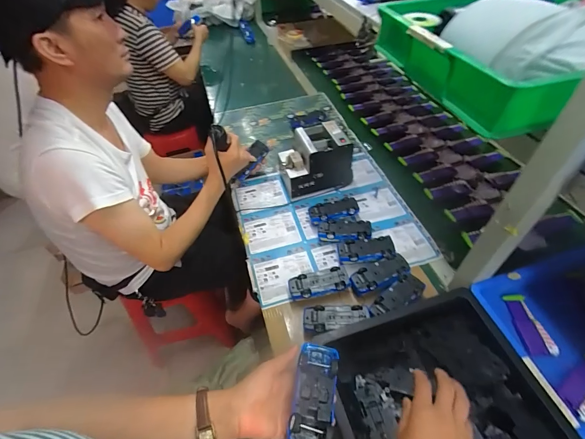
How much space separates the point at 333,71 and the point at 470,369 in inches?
50.69

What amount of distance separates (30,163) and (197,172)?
1.512 ft

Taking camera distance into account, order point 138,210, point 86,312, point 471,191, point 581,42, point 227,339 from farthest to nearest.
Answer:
point 86,312 → point 227,339 → point 471,191 → point 138,210 → point 581,42

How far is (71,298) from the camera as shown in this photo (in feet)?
4.30

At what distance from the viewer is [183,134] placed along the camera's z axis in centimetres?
155.6

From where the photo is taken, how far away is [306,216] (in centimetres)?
84.2

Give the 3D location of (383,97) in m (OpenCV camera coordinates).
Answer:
(0.360, -0.485, 1.235)

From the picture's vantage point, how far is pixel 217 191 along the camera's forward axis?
29.50 inches

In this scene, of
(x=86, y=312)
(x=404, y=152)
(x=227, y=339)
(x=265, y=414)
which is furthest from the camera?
(x=86, y=312)

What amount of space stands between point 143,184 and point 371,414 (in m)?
0.79

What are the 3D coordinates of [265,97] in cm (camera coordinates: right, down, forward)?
(-11.8, -53.1, 136.2)

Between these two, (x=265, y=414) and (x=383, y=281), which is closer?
(x=265, y=414)

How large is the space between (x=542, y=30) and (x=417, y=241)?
463mm

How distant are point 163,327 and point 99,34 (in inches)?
37.94

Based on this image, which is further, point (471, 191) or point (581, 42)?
point (471, 191)

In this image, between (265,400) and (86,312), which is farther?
(86,312)

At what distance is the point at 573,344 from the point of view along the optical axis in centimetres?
60.4

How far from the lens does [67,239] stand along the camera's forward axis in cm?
70.5

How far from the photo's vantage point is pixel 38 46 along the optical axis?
1.794ft

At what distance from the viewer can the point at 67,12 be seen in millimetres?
533

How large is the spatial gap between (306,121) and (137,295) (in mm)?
794

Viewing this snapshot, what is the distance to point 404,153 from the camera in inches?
39.17

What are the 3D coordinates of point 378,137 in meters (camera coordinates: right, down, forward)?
(0.289, -0.274, 1.049)
